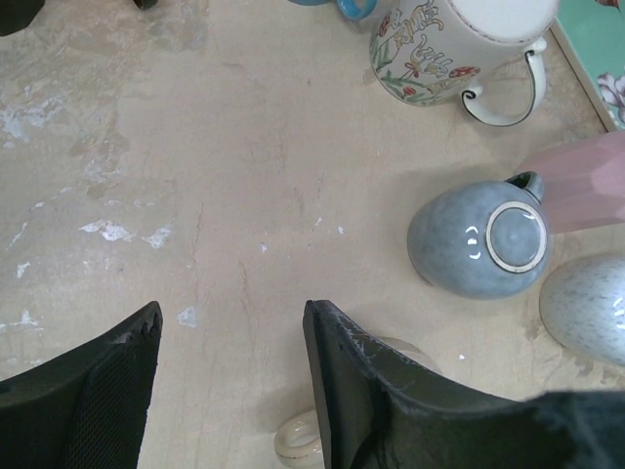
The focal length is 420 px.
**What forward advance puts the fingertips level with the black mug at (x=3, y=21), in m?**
~0.260 m.

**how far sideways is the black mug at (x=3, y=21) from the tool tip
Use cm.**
Left by 19.4 cm.

